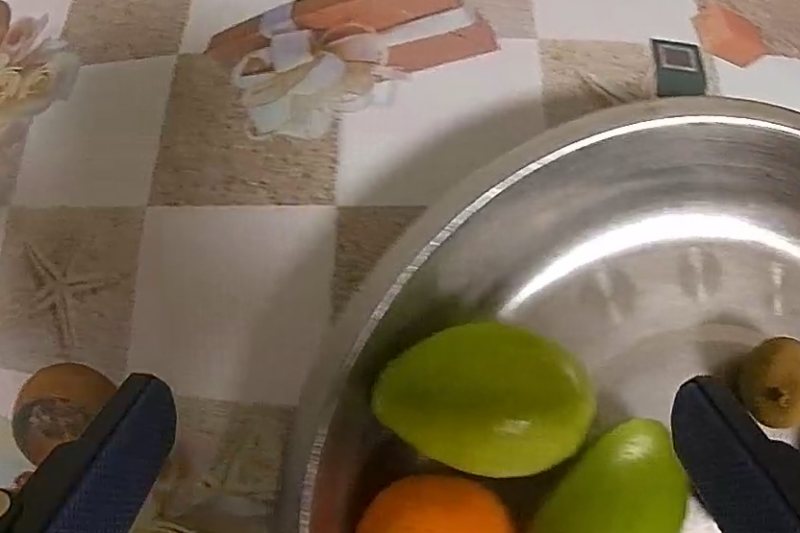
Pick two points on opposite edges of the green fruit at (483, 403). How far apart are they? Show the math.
Actual size ≈ 3.7 cm
Edge pixels: (455, 468), (517, 327)
Size in pixels = sqrt((517 - 455)^2 + (468 - 327)^2) = 154 px
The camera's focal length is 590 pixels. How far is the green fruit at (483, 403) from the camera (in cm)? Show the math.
Distance = focal length * actual size / size in pixels = 590 * 3.7 / 154 = 14.2 cm
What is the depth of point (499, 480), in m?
0.143
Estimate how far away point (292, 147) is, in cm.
19.0
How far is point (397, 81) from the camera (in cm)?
19.7
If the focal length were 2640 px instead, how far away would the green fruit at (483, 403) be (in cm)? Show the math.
Distance = focal length * actual size / size in pixels = 2640 * 3.7 / 154 = 63.4 cm
